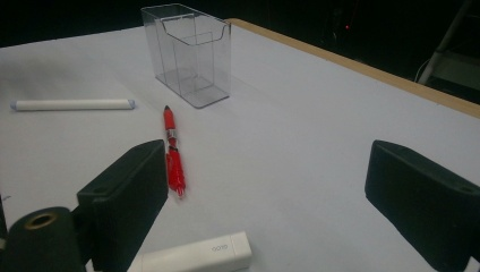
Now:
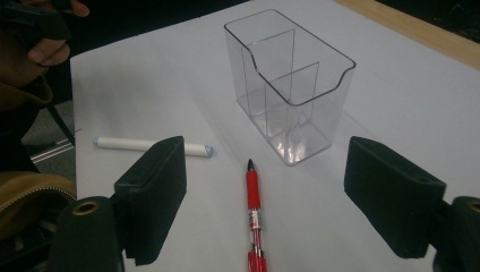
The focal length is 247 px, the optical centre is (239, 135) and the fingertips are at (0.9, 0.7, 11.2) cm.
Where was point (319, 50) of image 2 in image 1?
[211, 23]
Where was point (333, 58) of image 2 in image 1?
[219, 27]
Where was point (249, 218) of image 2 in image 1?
[167, 134]
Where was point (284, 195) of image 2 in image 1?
[195, 124]
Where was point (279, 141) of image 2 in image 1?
[189, 95]
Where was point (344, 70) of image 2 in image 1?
[223, 26]
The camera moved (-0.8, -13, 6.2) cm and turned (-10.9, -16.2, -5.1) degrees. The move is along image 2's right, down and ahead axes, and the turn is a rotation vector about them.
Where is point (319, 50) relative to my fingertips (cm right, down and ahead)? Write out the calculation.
Match in image 1: (211, 23)
Lens distortion: small
Without the rotation = (211, 23) rotated by (10.9, 16.2, 5.1) degrees = (296, -41)
Shift in y = -41 - 50 = -91 px
Pixels from centre = -41 - 135 = -176 px
Depth = (focal length · move down - pixels from centre · move ahead) / shift = (247 · (-13) - (-176) · 6.2) / (-91) = (-3211 - (-1091.2)) / (-91) = -2119.8 / (-91) = 23.3 cm
Right of the camera = (x - centre x) · depth / focal length = (319 - 239) · 23.3 / 247 = 7.5 cm
Down from the camera = (y - centre y) · depth / focal length = (50 - 135) · 23.3 / 247 = -8.0 cm
Offset = (right, down, depth) - fingertips = (7.5, -8.0, 23.3) - (0.9, 0.7, 11.2) = (6.6, -8.7, 12.1) cm
If I closed now, would that point be between the fingertips? no
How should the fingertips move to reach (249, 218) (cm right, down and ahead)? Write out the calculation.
Match in image 1: (167, 134)
Lens distortion: small
Without the rotation = (167, 134) rotated by (10.9, 16.2, 5.1) degrees = (241, 84)
Shift in y = 84 - 218 = -134 px
Pixels from centre = 84 - 135 = -51 px
Depth = (focal length · move down - pixels from centre · move ahead) / shift = (247 · (-13) - (-51) · 6.2) / (-134) = (-3211 - (-316.2)) / (-134) = -2894.8 / (-134) = 21.6 cm
Right of the camera = (x - centre x) · depth / focal length = (249 - 239) · 21.6 / 247 = 0.9 cm
Down from the camera = (y - centre y) · depth / focal length = (218 - 135) · 21.6 / 247 = 7.3 cm
Offset = (right, down, depth) - fingertips = (0.9, 7.3, 21.6) - (0.9, 0.7, 11.2) = (0.0, 6.6, 10.4) cm
If I closed now, would that point be between the fingertips? no
